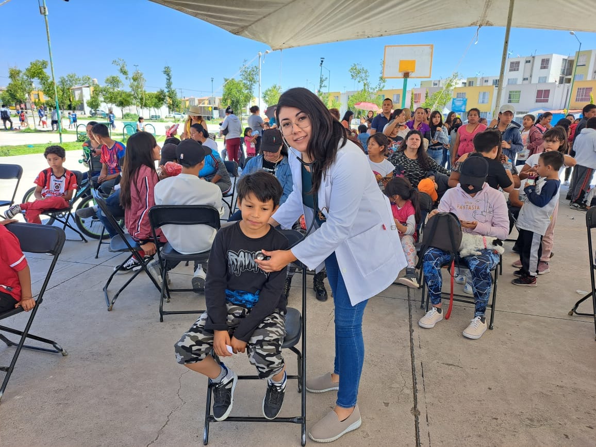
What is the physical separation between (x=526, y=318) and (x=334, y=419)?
2244mm

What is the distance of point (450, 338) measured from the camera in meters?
2.99

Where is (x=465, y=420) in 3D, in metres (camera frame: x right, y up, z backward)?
(0.96, -1.13, -2.13)

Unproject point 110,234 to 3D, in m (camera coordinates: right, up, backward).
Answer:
(-2.14, -0.12, -4.26)

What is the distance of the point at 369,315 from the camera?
3316mm

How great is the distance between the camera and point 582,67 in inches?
2514

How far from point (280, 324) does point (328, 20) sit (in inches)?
144

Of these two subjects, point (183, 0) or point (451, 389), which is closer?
point (451, 389)

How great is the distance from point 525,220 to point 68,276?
4788 millimetres

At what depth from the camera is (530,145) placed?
27.8ft

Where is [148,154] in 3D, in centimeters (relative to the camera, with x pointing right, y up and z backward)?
(-143, 66, -357)

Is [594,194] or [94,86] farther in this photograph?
[94,86]

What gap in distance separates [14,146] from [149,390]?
52.5 feet

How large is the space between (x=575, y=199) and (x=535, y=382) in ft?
21.4

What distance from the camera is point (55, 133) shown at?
21.9 meters

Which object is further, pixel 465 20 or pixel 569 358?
pixel 465 20

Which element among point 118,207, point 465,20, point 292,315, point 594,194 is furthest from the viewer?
point 594,194

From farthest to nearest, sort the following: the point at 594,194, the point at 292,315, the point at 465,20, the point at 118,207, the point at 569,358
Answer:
the point at 594,194
the point at 465,20
the point at 118,207
the point at 569,358
the point at 292,315

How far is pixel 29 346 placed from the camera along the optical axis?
2.67m

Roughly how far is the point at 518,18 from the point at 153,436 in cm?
638

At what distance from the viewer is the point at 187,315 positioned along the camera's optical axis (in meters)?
3.27

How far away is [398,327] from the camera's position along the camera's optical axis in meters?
3.14

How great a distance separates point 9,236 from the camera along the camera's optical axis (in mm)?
2275
